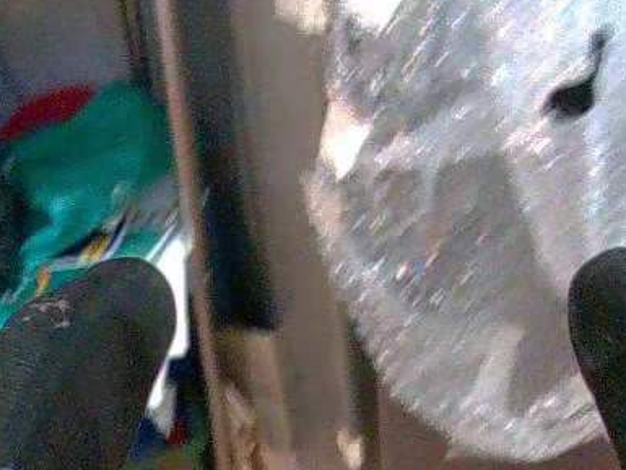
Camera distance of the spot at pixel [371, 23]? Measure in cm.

30 centimeters.

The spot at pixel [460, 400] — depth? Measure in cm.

41 centimeters.

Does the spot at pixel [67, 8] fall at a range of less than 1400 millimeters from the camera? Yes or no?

Yes.

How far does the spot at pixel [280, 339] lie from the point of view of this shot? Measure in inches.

31 inches.

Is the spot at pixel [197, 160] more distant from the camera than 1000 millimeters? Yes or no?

No.

